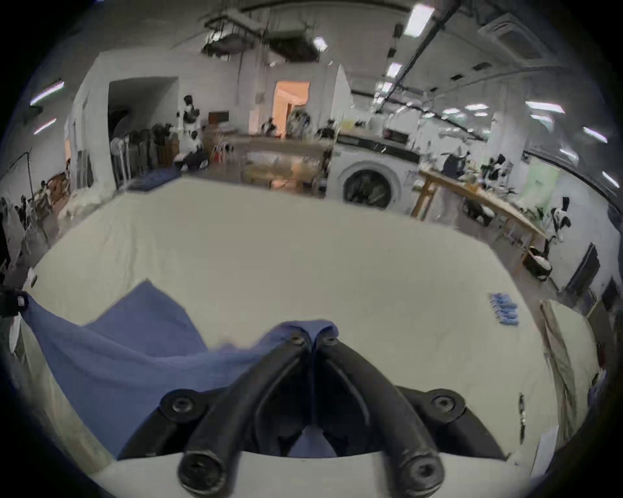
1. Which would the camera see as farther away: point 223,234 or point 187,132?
Point 187,132.
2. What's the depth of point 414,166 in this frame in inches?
40.1 in.
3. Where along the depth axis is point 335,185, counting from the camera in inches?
49.6 in.
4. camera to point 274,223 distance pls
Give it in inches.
22.2 in.
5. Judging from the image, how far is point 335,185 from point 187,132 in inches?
134.8 in.
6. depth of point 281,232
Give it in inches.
20.8 in.
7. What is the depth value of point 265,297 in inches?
13.6 in.
